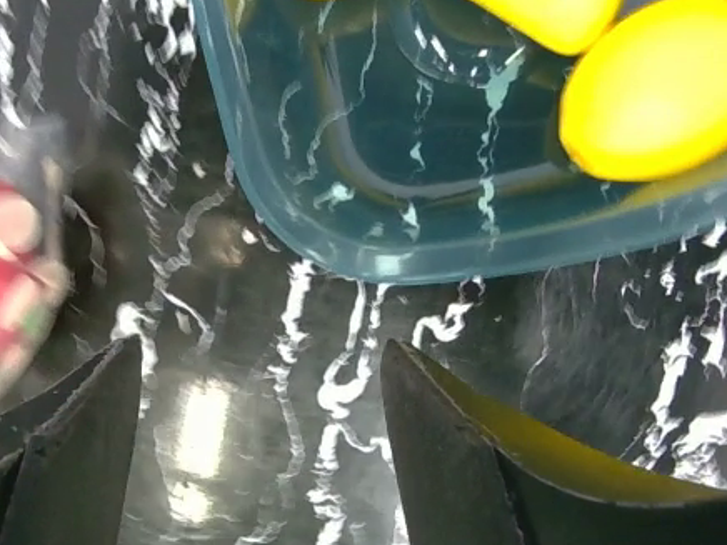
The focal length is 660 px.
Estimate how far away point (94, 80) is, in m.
0.397
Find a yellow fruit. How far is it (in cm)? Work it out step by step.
Position in the image: (661, 87)
Edge pixels: (632, 14), (706, 162)
Size in pixels = √((706 − 632)² + (162 − 14)²) = 165 px
Actual size ≈ 6.8 cm
Depth = focal length × actual size ÷ size in pixels = 660 × 6.8 ÷ 165 = 27.2 cm
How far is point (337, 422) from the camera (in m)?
0.363
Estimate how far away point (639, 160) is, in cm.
26.2
